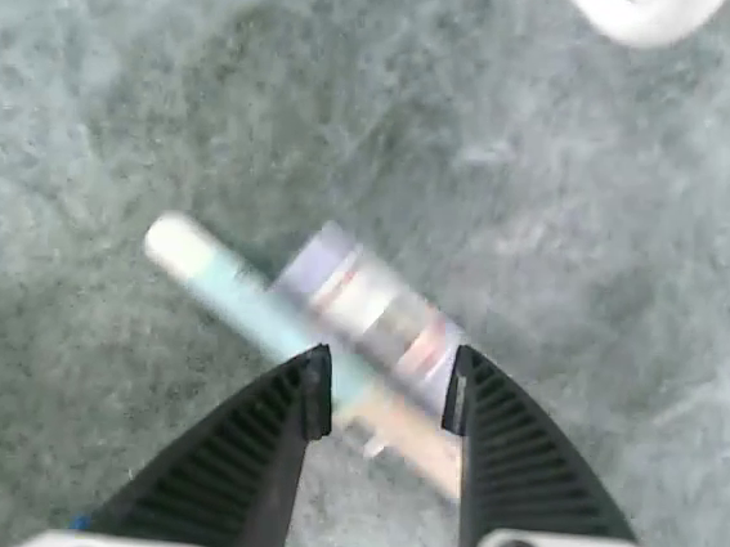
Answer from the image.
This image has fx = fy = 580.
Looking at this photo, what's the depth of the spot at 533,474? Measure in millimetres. The camera is 93 millimetres from the spot at 533,474.
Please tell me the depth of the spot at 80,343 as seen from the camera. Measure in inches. I'd say 5.8 inches.
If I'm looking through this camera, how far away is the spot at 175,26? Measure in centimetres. I'd say 13.8 centimetres.
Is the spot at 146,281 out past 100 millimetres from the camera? yes
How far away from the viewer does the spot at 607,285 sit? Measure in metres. Around 0.154 metres.
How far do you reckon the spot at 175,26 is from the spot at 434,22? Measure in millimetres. Close to 62 millimetres.
